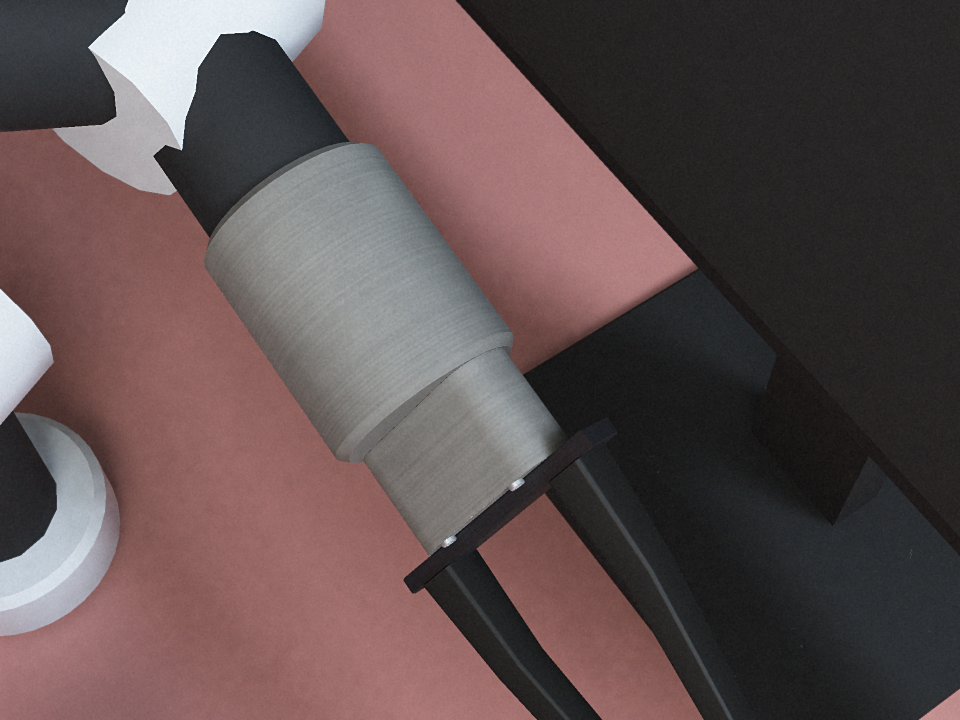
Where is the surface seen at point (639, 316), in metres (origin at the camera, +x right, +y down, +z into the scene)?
(0.074, -0.020, 0.685)

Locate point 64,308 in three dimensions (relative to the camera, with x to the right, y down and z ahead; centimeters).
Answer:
(-19.8, -2.5, 70.0)

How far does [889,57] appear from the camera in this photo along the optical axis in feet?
1.374

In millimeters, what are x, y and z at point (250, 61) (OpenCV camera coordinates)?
(-70, -91, 446)

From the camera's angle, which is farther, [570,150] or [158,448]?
[570,150]

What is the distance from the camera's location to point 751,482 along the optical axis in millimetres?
642

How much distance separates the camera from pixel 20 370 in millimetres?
517

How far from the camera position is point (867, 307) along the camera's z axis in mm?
497

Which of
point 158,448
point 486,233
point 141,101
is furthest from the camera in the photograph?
point 486,233

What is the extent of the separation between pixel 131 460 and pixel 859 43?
0.380 meters

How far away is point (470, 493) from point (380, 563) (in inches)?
8.51

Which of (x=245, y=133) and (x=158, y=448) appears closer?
(x=245, y=133)

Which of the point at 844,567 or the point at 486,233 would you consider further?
the point at 486,233

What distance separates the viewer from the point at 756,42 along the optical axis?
0.473m

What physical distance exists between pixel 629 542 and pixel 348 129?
400mm

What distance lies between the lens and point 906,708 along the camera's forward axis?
59.2cm

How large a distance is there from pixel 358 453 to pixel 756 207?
181 millimetres

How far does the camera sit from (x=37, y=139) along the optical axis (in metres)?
0.751

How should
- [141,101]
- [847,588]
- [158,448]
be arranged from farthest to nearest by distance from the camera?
1. [158,448]
2. [847,588]
3. [141,101]

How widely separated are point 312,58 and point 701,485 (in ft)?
1.029

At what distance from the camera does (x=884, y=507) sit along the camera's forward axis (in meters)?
0.636

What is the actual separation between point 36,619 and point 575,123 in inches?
12.05

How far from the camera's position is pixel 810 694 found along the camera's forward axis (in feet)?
1.953
